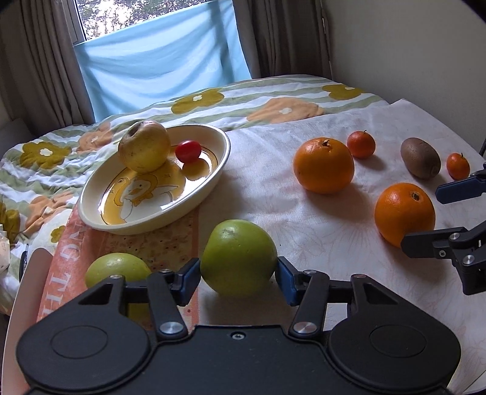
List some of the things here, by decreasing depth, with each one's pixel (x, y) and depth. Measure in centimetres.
blue cloth: [183, 52], 118.6 cm
gray curtain: [277, 37], 109.5 cm
floral bedding: [264, 112], 80.7 cm
red cherry tomato: [189, 151], 26.8 cm
white plate: [116, 199], 26.1 cm
yellow apple: [145, 146], 24.8 cm
orange fruit: [361, 144], 23.3 cm
brown kiwi: [420, 158], 19.2 cm
orange fruit: [321, 165], 18.9 cm
orange fruit: [402, 209], 13.8 cm

